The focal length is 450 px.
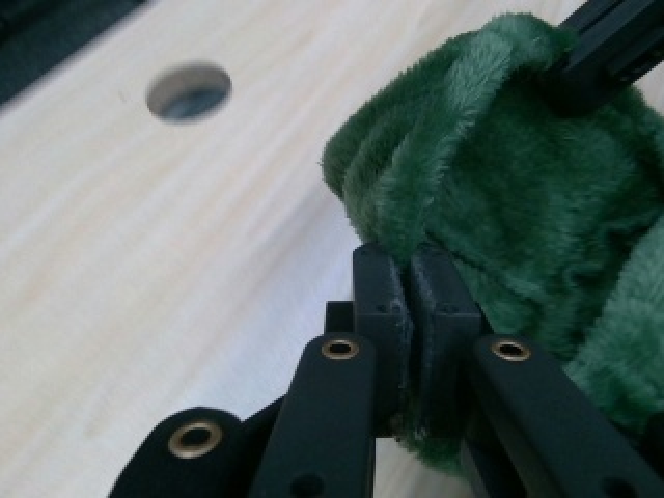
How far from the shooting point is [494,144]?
132 millimetres

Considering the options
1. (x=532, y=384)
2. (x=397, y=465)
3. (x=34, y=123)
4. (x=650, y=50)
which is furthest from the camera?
(x=34, y=123)

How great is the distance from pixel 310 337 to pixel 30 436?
113 millimetres

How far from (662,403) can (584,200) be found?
6.3 cm

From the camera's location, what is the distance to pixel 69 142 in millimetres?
256

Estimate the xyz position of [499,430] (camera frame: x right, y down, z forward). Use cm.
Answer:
(2.3, 2.5, 6.0)

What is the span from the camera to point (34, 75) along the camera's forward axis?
136.0 centimetres

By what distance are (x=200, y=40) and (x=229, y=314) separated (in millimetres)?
193

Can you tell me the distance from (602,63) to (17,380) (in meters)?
0.24

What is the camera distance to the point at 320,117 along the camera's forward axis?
25.0 cm

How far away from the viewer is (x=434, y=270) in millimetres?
90

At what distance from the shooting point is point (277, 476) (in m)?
0.05

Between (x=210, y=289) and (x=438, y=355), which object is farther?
(x=210, y=289)

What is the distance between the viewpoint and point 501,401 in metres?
0.06

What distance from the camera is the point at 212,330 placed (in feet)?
0.63

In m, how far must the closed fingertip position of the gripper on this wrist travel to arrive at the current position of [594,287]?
0.07

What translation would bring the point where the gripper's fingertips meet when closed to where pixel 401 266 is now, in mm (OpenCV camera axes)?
(-1, -4, -15)

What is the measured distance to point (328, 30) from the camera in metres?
0.29

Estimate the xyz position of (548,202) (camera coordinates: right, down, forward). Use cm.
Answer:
(6.6, -1.4, 13.3)

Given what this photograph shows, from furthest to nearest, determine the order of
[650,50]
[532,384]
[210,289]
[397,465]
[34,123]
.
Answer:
[34,123] > [210,289] > [397,465] > [650,50] > [532,384]

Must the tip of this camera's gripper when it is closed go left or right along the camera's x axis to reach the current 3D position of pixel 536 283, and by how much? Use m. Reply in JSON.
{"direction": "right", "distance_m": 0.047}

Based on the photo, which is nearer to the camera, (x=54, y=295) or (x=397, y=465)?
(x=397, y=465)

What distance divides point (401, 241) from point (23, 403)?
0.17 metres

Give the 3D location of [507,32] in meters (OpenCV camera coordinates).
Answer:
(0.042, -0.052, 0.105)

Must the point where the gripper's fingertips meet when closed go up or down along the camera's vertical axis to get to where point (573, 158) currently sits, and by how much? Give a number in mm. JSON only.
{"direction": "up", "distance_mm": 35}

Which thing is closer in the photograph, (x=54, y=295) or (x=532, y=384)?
(x=532, y=384)
